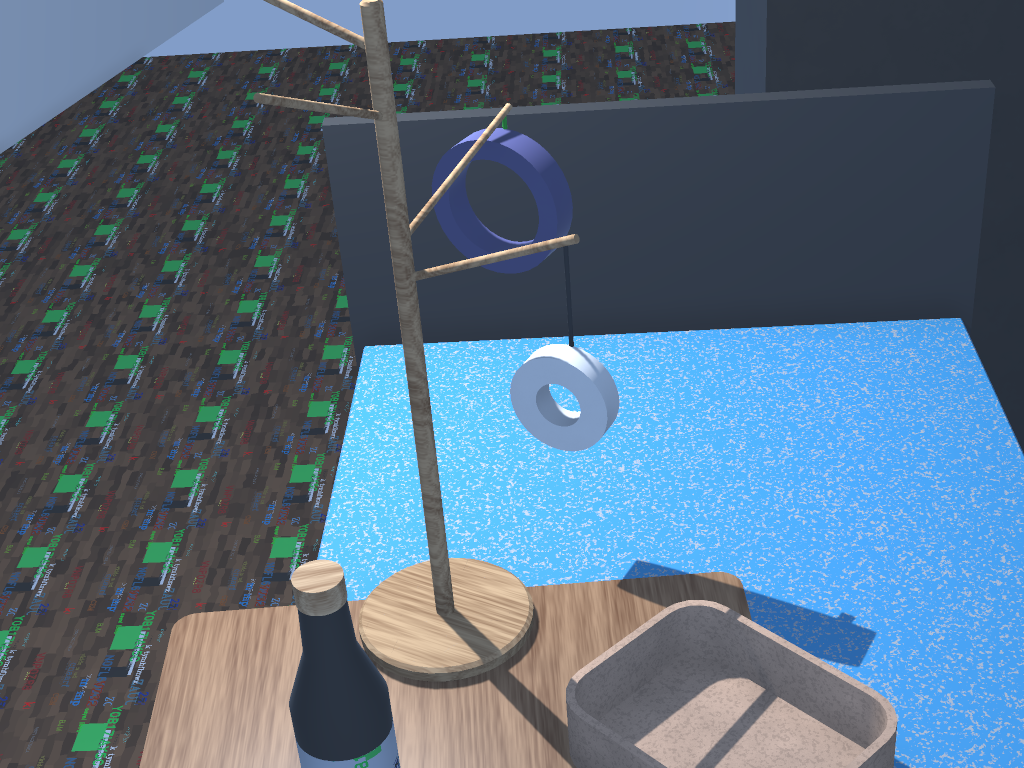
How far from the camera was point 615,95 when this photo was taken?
15.338 ft

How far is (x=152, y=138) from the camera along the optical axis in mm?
4645

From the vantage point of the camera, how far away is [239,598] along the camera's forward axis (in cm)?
271.0

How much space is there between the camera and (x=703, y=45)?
5.003m

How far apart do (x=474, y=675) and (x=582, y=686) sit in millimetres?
109

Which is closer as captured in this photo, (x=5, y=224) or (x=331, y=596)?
(x=331, y=596)

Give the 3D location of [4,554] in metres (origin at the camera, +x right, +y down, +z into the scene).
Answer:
(-0.963, 0.324, 2.874)

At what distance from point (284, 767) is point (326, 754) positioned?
17.3 cm

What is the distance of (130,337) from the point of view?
3.570 metres

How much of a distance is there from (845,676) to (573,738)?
18.8 centimetres

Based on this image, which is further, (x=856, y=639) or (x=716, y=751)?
(x=856, y=639)

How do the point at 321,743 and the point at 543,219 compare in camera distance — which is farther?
the point at 543,219

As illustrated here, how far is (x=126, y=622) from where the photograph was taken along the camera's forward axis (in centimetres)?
267.6

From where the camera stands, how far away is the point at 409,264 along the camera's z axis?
3.291 ft

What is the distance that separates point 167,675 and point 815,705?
48.0 centimetres

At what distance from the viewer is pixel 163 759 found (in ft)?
3.509

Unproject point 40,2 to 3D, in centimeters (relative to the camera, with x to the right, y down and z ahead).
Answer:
(-147.5, -119.3, 473.5)
